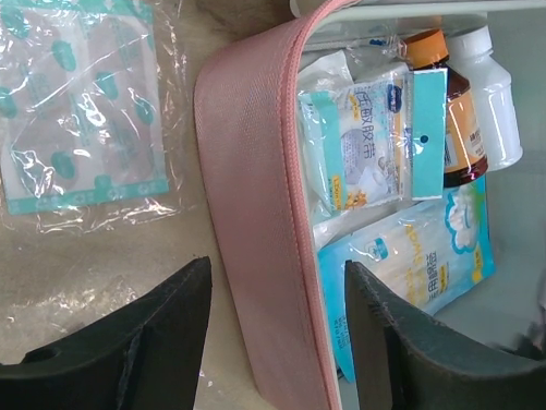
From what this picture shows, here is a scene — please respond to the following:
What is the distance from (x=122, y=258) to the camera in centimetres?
20.3

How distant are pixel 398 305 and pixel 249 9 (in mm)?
185

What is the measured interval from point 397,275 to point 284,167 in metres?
0.17

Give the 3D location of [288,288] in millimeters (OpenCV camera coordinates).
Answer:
(7, 35, 177)

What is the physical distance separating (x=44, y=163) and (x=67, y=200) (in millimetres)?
18

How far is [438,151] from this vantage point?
9.85 inches

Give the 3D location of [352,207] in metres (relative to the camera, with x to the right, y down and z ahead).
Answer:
(0.044, 0.001, 0.234)

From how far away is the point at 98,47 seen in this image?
0.595ft

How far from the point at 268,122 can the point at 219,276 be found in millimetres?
107

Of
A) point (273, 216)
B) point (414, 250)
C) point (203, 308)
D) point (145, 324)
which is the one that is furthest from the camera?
point (414, 250)

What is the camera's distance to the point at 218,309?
235mm

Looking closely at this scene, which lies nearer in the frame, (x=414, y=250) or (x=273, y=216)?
(x=273, y=216)

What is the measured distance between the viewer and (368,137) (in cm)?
23.1

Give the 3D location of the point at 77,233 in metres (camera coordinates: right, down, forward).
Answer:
(-0.085, 0.013, 0.191)

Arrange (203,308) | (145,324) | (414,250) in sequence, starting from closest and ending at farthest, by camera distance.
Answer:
(145,324) → (203,308) → (414,250)

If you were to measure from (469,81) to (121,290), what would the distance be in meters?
0.25

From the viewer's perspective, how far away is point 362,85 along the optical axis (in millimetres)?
228

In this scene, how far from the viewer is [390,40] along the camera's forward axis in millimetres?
244

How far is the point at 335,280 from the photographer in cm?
26.2

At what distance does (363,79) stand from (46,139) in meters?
0.16

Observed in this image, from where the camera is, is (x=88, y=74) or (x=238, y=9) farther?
(x=238, y=9)

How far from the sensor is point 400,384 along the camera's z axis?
70mm

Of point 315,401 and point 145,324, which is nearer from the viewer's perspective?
point 145,324
